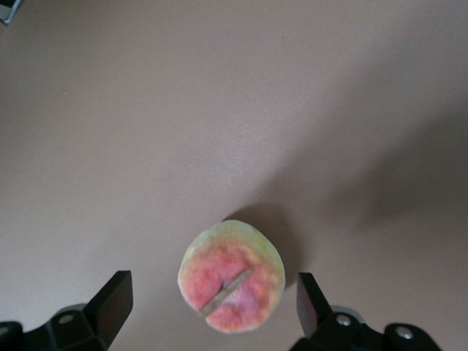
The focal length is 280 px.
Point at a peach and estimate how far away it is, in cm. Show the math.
Position in the image: (231, 273)
Opposite edges: (198, 311), (268, 241)
Size in the image = √((268 - 198)² + (311 - 241)²) = 99 px
Physical size ≈ 7.0 cm
Distance from the camera = focal length × physical size / size in the image = 280 × 7.0 / 99 = 19.8 cm
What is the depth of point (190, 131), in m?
0.247
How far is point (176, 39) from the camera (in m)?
0.237
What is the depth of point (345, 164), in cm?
21.3
